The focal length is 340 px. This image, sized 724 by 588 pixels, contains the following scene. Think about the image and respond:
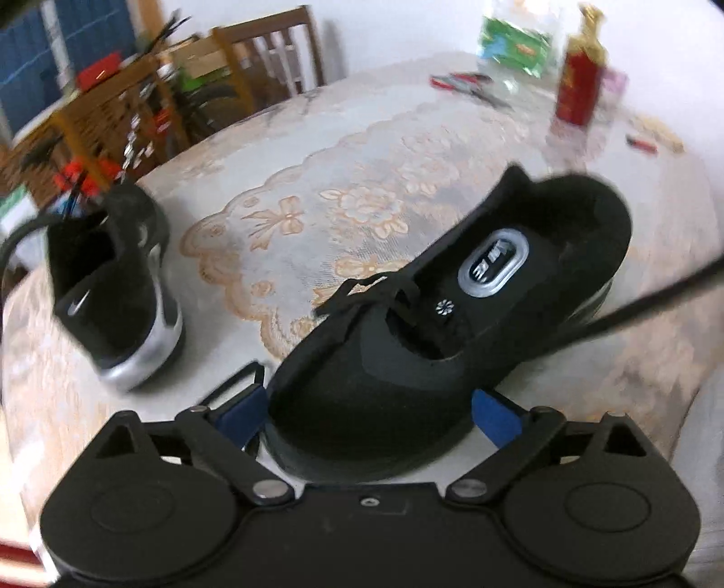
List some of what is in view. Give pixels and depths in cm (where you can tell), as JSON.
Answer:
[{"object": "gold cap", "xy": [592, 24]}, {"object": "cream lace-patterned cloth", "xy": [316, 149]}, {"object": "green-printed plastic bag", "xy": [513, 40], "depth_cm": 61.7}]

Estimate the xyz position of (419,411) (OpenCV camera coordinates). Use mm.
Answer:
(21, 45, 143)

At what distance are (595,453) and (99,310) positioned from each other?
25.1cm

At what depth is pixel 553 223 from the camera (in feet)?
0.61

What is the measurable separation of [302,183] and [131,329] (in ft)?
0.83

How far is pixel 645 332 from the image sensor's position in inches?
8.84

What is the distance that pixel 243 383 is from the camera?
0.742ft

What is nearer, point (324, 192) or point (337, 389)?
point (337, 389)

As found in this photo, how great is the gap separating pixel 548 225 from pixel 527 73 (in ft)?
2.59

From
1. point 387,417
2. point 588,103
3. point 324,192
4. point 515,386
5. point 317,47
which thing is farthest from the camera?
point 317,47

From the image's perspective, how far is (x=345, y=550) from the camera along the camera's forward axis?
4.5 cm

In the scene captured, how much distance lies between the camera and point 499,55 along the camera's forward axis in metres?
0.67

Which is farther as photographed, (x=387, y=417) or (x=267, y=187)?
(x=267, y=187)

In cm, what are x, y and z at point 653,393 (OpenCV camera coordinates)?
(22.6, 6.8, 19.3)

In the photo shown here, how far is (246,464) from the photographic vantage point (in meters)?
0.07

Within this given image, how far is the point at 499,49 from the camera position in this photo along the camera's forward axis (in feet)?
2.17

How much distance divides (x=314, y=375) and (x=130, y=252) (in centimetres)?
17.7

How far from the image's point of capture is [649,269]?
0.879 ft
